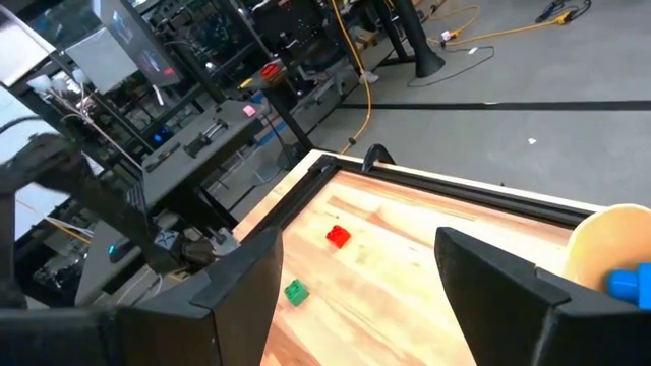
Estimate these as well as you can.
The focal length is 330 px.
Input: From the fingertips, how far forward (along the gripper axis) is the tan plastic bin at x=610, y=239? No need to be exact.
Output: 0.15 m
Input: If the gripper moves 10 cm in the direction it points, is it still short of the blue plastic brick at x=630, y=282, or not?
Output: yes
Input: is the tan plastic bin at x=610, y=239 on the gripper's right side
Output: yes
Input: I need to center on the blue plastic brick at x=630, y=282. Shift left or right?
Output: right
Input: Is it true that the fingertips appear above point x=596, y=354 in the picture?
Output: yes
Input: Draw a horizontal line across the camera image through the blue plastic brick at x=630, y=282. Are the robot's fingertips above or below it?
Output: above
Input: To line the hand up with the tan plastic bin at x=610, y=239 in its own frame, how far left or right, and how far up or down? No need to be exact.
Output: 0.23 m to the right, 0.09 m down
